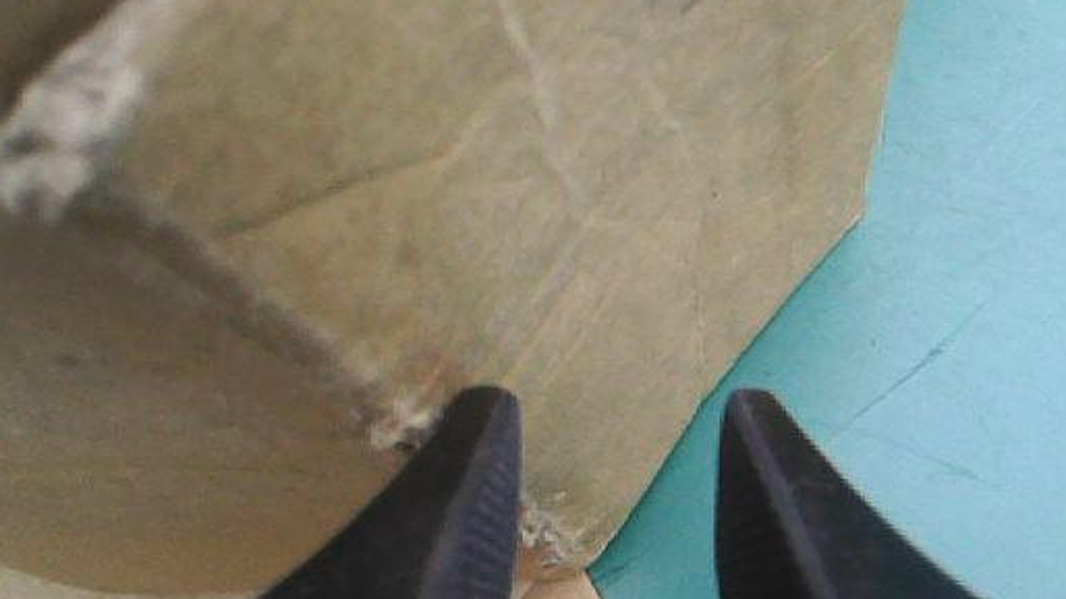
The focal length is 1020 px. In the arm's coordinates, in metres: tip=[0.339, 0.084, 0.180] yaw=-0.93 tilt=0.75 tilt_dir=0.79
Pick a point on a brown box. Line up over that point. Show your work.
Brown box: pixel (569, 54)
Spot straight below the gripper: (671, 522)
Offset right in the picture ≈ -0.001 m
Offset up in the picture ≈ 0.034 m
Picture right, in the arm's axes = (cos(yaw), sin(yaw)) = (cos(-0.93), sin(-0.93)) = (0.598, -0.802)
Picture up, in the arm's axes = (-sin(yaw), cos(yaw)) = (0.802, 0.598)
Move = offset right × picture right + offset up × picture up = -0.001 × (0.598, -0.802) + 0.034 × (0.802, 0.598) = (0.027, 0.021) m
Goal = tip + move = (0.339, 0.084) + (0.027, 0.021) = (0.366, 0.105) m
Distance to move = √(0.027² + 0.021²) = 0.034 m
Already lined up (within 0.02 m)? 0.034 ≥ 0.02, so no
